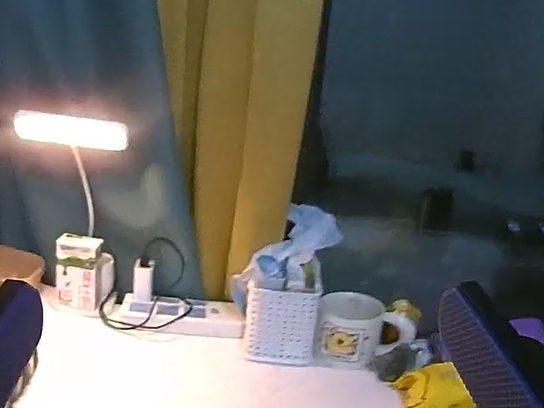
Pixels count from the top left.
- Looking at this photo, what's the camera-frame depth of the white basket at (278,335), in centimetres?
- 61.7 centimetres
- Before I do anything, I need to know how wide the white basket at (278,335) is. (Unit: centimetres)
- 9.5 centimetres
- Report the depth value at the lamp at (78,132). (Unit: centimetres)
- 60.5 centimetres
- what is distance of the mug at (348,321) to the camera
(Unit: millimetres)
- 605 millimetres
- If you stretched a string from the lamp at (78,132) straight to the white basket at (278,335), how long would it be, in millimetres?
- 377 millimetres
